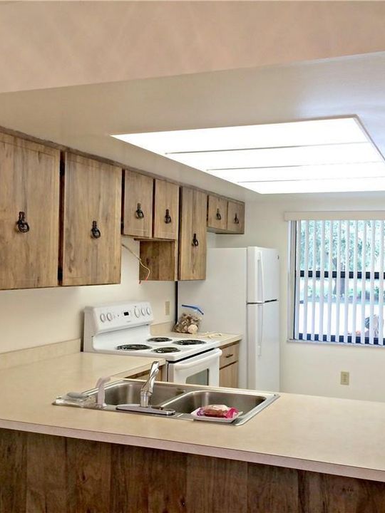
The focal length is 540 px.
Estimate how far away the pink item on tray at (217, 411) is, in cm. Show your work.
Endpoints: (196, 411), (238, 413)
Actual size ≈ 16.2 cm
Size in the image = √((238 − 196)² + (413 − 411)²) = 42 px
Distance = focal length × actual size / size in the image = 540 × 16.2 / 42 = 208.3 cm
